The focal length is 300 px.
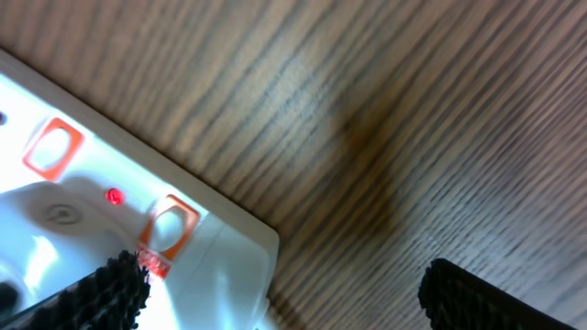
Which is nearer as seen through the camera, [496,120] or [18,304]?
[18,304]

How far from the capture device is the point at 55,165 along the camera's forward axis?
0.113 meters

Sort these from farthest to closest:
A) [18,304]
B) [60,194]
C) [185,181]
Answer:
[185,181] > [60,194] > [18,304]

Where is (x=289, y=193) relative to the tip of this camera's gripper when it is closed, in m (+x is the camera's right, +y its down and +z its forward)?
(0.000, -0.022, 0.029)

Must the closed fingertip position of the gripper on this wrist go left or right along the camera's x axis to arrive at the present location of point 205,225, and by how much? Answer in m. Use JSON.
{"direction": "left", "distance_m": 0.032}

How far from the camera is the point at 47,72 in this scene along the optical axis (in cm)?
13.2

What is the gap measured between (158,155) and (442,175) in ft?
0.379

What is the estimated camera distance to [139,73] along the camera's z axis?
0.408 feet

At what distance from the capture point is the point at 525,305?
65 millimetres

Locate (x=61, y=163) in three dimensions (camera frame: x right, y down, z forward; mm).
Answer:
(-87, 0, 112)

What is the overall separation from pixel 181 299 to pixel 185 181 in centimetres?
4.4

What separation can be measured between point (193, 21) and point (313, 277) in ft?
0.384

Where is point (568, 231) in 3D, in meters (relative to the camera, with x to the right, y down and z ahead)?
(0.104, 0.025, 0.110)

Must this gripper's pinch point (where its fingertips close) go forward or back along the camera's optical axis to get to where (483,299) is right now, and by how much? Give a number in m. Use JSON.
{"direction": "back", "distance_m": 0.026}

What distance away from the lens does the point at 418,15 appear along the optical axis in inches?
4.08

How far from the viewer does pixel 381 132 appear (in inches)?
4.46

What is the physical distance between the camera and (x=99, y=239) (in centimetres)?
9.3

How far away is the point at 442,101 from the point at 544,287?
8.4 centimetres

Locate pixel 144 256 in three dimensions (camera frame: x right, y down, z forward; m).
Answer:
(-0.054, 0.034, 0.109)

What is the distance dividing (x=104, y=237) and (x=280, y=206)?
64 millimetres

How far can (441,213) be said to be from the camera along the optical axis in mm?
116

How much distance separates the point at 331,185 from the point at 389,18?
6.5 centimetres

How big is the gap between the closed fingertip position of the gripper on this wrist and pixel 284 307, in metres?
0.051

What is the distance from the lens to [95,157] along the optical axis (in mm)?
114

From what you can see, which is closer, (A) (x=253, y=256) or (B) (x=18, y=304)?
(B) (x=18, y=304)

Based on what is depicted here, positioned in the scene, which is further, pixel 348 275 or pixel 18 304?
pixel 348 275

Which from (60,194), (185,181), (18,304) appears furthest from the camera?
(185,181)
